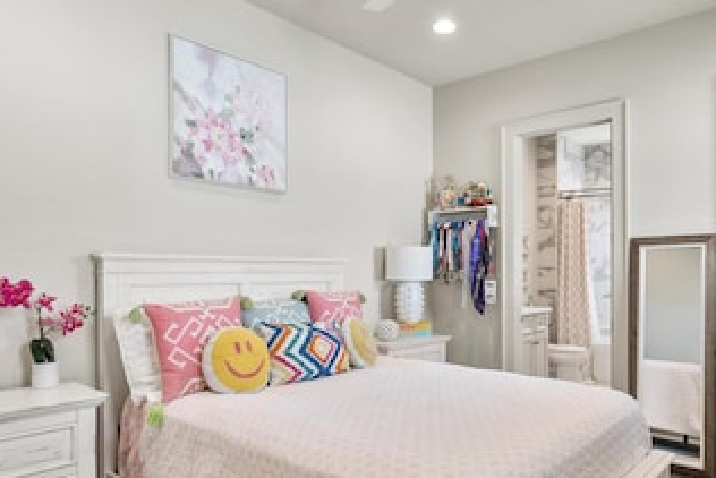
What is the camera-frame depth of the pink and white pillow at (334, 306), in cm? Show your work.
Edges: (307, 308), (363, 309)
Actual span across the view ≈ 33.2 cm
Apparent span = √((363 - 307)² + (309 - 308)²) = 56 px
Focal length ≈ 550 px
Depth = focal length · actual span / apparent span = 550 · 33.2 / 56 = 326.1 cm
